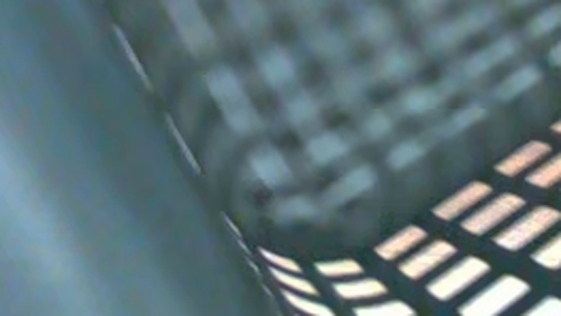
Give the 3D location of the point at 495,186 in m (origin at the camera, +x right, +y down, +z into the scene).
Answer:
(0.093, 0.013, 0.292)

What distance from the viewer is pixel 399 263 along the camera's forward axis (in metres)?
0.278

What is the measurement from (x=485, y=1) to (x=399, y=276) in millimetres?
142

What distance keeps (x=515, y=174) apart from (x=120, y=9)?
177 millimetres

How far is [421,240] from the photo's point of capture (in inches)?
11.31

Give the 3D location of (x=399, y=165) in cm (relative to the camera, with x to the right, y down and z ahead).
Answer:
(5.5, 0.3, 31.4)

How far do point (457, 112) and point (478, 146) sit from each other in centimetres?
2.0

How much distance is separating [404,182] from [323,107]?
51 millimetres

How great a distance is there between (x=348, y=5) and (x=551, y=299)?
0.156m

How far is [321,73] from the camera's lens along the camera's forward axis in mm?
303

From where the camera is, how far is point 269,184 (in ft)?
0.986

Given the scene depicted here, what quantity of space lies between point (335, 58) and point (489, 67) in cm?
7.9

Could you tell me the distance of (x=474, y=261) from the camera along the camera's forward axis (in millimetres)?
251

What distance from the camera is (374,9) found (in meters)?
0.307

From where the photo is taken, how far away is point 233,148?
296 mm

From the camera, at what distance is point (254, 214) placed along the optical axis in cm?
30.0

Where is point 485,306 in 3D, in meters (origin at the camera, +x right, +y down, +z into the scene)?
(0.067, 0.049, 0.224)

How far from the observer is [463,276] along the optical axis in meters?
0.246
